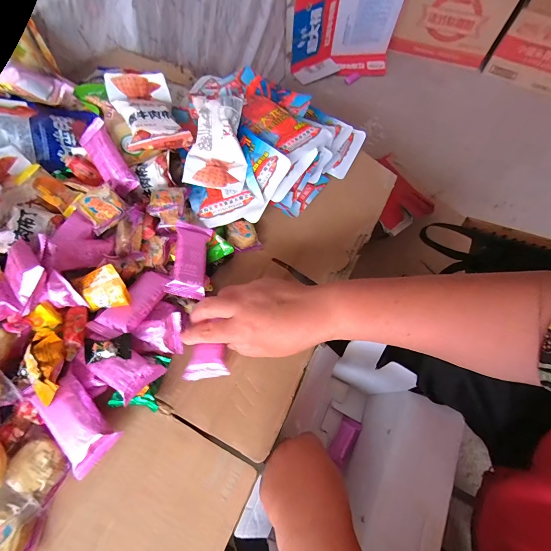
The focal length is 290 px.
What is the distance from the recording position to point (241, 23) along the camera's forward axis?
2.973ft

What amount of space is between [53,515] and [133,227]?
28.2 cm

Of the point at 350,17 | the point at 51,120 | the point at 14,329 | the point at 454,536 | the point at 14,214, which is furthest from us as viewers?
the point at 350,17

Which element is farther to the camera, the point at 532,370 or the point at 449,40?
the point at 449,40

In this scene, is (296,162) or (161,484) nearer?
(161,484)

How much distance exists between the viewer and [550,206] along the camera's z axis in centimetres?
117.1

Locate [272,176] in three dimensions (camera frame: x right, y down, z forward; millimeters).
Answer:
(-4, -129, 372)

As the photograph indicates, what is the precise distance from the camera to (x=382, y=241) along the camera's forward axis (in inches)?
38.00

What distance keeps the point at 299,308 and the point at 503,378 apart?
226mm

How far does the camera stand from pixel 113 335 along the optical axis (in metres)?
0.289

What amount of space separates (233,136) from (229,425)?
34.6 cm

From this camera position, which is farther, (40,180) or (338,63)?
(338,63)

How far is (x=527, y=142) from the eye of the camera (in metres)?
1.348

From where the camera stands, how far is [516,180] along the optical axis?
1.322 metres

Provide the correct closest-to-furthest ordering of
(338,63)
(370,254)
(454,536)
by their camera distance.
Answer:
(454,536), (370,254), (338,63)

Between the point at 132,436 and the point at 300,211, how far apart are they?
1.163 feet

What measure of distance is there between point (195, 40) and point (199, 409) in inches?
36.11

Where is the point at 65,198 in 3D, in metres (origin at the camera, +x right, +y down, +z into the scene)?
(-0.250, -0.092, 0.340)

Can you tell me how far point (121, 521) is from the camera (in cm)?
26.4

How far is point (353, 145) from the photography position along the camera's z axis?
1.613ft

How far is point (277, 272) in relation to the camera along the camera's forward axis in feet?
1.319

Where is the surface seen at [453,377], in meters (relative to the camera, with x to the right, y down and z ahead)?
(0.225, 0.128, 0.361)

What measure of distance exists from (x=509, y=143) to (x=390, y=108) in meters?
0.601
